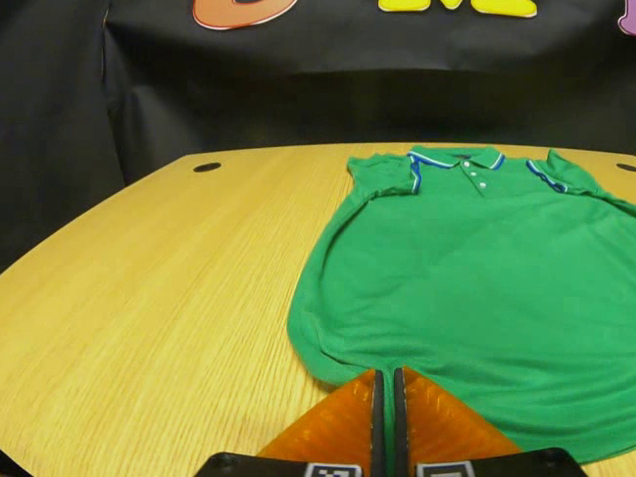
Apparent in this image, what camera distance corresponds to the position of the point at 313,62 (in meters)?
0.552

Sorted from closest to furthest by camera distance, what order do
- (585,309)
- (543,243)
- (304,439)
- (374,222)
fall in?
(304,439) < (585,309) < (543,243) < (374,222)

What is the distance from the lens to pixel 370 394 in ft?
0.389

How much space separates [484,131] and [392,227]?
45.4 cm

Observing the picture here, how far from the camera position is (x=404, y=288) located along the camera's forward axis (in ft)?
0.667

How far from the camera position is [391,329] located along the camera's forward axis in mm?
171

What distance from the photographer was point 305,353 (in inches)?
6.59

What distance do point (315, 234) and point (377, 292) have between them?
110 millimetres

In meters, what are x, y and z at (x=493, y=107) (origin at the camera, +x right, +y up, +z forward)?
(0.350, 0.321, 0.529)

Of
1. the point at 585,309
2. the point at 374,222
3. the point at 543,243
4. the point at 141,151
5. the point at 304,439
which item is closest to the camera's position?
the point at 304,439

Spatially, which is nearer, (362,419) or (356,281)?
(362,419)

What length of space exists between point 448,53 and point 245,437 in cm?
71.4

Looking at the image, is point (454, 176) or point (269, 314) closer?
point (269, 314)

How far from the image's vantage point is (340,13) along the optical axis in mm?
491

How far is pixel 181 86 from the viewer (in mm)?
651

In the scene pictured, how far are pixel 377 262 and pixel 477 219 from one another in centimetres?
11.8

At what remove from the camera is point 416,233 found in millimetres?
274

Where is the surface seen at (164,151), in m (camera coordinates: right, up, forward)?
(-0.420, 0.256, 0.738)

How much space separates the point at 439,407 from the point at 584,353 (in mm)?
108

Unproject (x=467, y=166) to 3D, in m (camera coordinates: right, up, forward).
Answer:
(0.219, 0.126, 0.418)

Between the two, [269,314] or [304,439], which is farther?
[269,314]

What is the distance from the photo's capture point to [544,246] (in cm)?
21.2

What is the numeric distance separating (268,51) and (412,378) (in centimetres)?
69.4
